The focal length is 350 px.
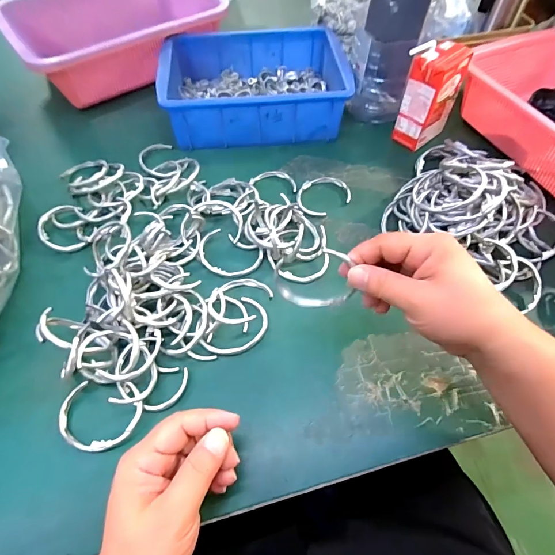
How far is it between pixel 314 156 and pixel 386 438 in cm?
34.7

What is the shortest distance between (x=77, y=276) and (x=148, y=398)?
177 mm

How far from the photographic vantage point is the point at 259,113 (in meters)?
0.447

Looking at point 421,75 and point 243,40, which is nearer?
point 421,75

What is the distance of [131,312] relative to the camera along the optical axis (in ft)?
1.002

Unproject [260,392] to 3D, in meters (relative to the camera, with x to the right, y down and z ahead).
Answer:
(-0.015, 0.102, 0.314)

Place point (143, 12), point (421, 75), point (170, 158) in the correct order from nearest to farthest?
point (421, 75) < point (170, 158) < point (143, 12)

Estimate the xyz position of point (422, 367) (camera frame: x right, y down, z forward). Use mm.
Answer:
(132, 81, 321)

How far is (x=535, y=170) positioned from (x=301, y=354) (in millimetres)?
370

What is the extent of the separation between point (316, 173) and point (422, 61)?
0.169 m

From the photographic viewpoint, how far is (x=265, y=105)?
0.441m

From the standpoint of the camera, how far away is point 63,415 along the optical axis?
11.48 inches

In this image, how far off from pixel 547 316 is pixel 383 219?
18.8cm

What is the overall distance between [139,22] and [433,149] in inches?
23.64

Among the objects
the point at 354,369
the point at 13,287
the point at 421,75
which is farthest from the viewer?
the point at 421,75

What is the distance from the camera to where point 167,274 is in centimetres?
36.3

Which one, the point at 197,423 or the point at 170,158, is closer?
the point at 197,423

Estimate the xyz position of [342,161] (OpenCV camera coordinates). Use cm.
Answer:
(8.6, -15.3, 46.8)

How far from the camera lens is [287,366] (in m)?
0.326

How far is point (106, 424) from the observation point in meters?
0.288

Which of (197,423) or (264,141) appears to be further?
(264,141)

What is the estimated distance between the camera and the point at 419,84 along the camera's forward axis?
1.378 ft

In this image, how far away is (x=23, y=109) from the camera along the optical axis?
53.3 cm
